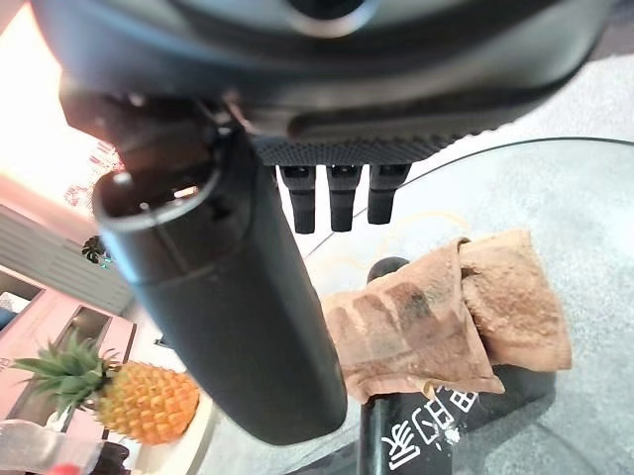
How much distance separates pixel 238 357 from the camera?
0.226 feet

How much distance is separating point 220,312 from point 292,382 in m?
0.030

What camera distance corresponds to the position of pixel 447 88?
1.95 inches

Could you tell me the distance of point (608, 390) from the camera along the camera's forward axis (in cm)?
15.5

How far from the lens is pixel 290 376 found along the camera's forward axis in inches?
2.99

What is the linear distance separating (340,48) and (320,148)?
2.8cm

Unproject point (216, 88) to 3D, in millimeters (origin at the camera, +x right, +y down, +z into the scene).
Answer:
(-16, -25, 48)

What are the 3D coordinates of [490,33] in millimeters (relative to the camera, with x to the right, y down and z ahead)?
(25, -31, 43)

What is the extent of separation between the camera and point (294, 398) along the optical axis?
7.9cm

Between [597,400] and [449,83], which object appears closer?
[449,83]

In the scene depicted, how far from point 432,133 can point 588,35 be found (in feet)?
0.086

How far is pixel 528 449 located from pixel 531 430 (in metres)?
0.010

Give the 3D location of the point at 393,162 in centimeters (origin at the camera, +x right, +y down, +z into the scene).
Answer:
(2.1, -2.3, 8.1)

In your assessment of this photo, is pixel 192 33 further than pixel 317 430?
No

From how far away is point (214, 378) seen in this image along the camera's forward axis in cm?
7.2

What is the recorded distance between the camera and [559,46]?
0.149 feet

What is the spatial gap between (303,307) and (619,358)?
0.193m

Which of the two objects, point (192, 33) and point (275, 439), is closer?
point (192, 33)

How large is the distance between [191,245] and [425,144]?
0.178ft

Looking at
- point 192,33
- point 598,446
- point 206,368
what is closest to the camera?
point 192,33

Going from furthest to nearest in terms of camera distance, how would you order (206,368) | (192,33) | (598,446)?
(598,446), (206,368), (192,33)

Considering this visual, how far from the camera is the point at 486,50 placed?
4.5 centimetres

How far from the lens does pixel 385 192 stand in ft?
0.460
